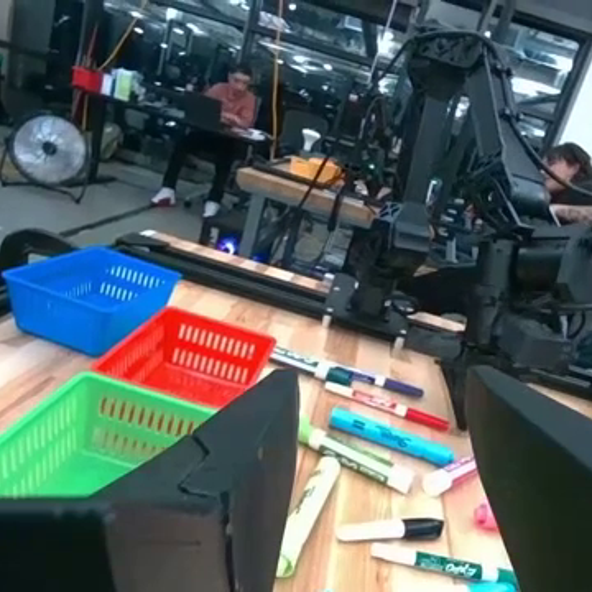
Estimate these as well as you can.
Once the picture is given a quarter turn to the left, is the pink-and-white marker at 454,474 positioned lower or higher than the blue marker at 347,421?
higher
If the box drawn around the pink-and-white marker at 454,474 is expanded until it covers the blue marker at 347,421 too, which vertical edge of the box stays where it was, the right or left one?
right
